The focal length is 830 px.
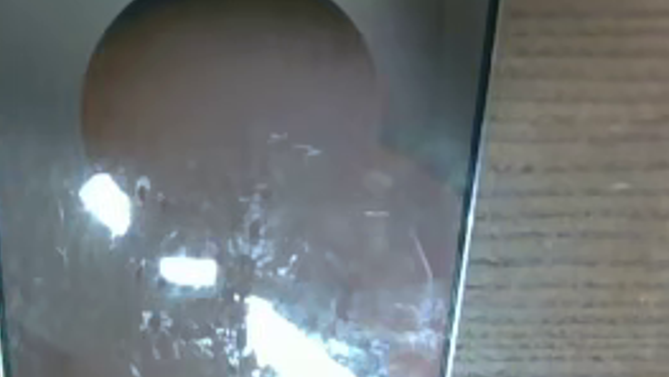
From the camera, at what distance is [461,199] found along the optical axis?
136 mm

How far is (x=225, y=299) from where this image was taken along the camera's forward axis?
0.447 feet

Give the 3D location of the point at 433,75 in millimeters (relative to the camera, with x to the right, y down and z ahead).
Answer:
(14, -17, 127)

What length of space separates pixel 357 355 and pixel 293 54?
5.3 cm

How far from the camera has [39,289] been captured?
13.0 cm

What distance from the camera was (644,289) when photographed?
15.9 centimetres

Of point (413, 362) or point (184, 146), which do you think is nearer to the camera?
point (184, 146)

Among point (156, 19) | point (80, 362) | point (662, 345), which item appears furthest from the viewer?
point (662, 345)

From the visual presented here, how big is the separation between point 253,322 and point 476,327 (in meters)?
0.043

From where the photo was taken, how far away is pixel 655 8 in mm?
138

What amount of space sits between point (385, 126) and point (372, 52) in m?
0.012

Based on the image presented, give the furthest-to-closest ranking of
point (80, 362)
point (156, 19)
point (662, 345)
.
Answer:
point (662, 345), point (80, 362), point (156, 19)

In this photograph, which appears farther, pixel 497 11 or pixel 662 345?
pixel 662 345

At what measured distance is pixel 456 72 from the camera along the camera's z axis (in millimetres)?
127

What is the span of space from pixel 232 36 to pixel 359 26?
0.018 m

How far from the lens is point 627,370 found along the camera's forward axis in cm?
16.6

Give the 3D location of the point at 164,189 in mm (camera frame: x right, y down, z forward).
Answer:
(-27, 0, 127)

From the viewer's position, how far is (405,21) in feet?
0.401

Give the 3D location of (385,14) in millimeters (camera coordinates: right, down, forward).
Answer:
(7, -25, 121)

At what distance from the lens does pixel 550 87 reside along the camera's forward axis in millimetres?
140

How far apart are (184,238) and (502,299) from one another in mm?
60
